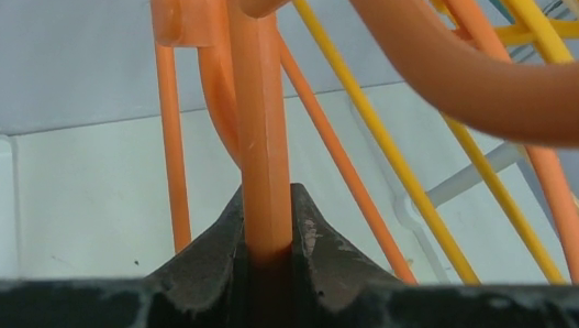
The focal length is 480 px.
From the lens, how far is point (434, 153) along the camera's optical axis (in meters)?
0.743

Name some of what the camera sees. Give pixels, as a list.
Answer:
- orange hanger [251,30]

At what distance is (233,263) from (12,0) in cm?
38.1

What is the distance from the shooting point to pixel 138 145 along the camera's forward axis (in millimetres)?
576

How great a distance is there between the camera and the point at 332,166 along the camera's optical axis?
26.22 inches

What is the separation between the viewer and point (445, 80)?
56mm

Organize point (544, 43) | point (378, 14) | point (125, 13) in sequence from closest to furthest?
point (378, 14) < point (544, 43) < point (125, 13)

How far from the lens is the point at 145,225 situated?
541 millimetres

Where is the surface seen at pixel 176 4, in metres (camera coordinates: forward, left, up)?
(0.109, 0.027, 0.037)

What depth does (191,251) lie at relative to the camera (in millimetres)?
91

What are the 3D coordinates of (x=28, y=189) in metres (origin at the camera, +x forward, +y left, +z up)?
(0.510, 0.284, -0.028)

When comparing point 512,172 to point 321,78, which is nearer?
point 321,78

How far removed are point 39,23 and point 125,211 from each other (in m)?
0.227

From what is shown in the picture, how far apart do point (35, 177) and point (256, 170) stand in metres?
0.502

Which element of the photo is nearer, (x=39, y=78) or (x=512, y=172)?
(x=39, y=78)

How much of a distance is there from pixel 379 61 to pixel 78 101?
41.6 centimetres

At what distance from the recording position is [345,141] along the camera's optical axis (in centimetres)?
69.2

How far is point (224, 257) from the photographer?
0.285 feet
